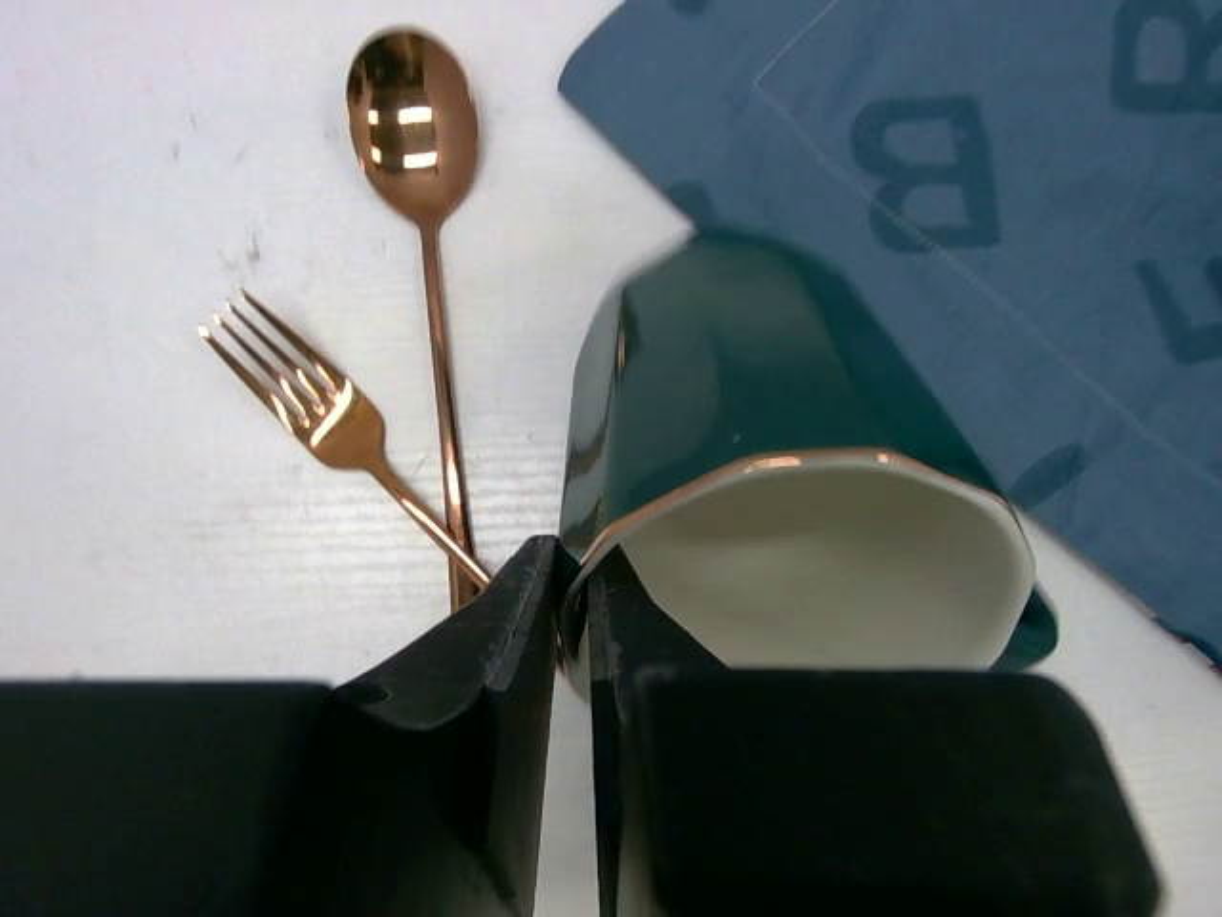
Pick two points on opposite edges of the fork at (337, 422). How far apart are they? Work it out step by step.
Real span ≈ 11.4 cm
Opposite edges: (227, 312), (484, 569)
Span in the image = √((484 − 227)² + (569 − 312)²) = 363 px
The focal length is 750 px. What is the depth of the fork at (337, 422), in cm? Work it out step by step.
Depth = focal length × real span / span in the image = 750 × 11.4 / 363 = 23.6 cm
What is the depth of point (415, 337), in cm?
23.2
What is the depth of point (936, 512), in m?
0.145
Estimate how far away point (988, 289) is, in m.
0.236
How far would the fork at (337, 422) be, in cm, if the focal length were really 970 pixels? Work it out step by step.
Depth = focal length × real span / span in the image = 970 × 11.4 / 363 = 30.5 cm
